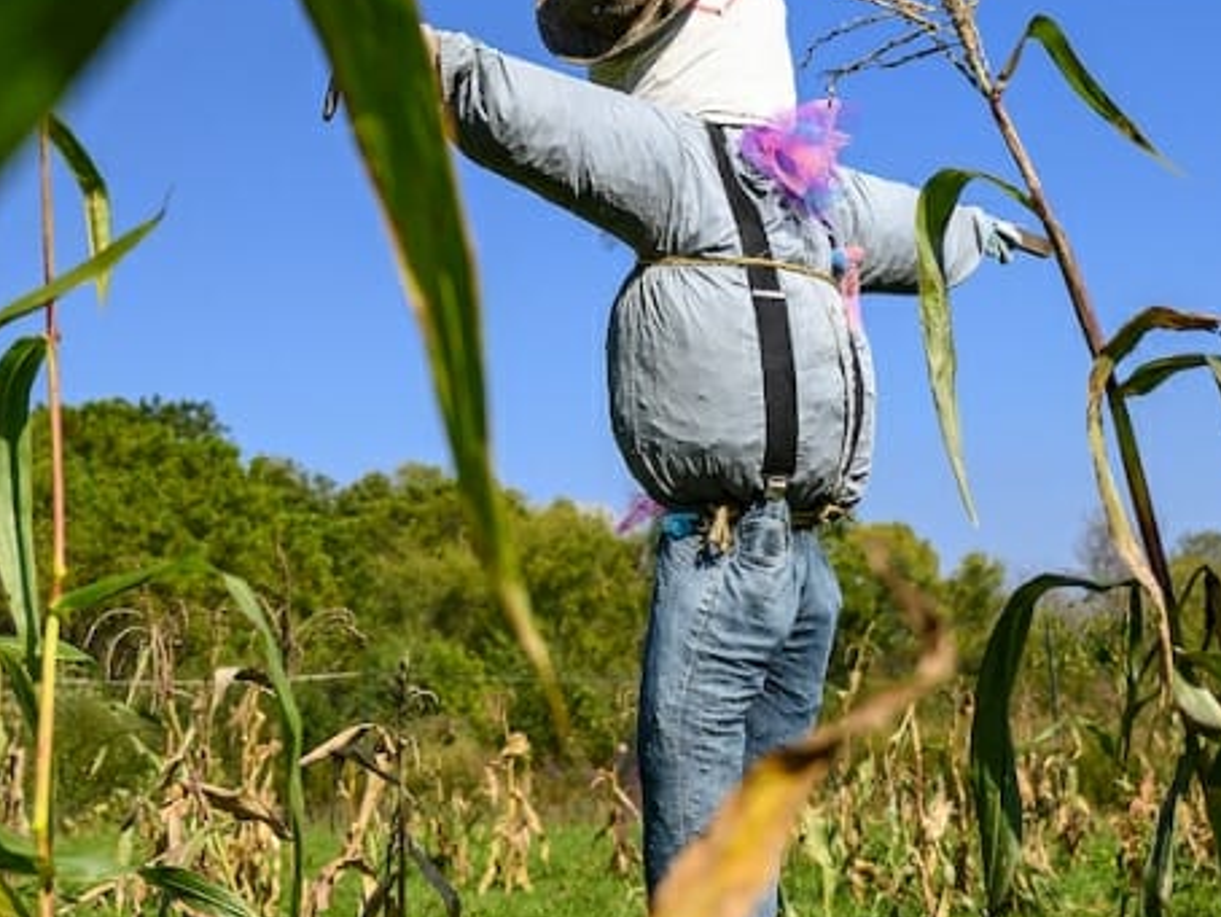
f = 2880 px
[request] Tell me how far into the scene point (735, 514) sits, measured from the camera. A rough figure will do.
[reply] The range from the camera to point (735, 514) is 4.0 meters.
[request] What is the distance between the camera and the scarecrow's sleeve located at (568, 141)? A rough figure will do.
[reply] From where the picture was taken, the scarecrow's sleeve located at (568, 141) is about 3.9 meters away.
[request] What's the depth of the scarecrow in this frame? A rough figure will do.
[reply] The scarecrow has a depth from the camera of 4.0 meters.
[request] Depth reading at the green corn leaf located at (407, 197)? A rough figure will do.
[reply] Looking through the camera, the green corn leaf located at (407, 197) is about 1.5 meters away.
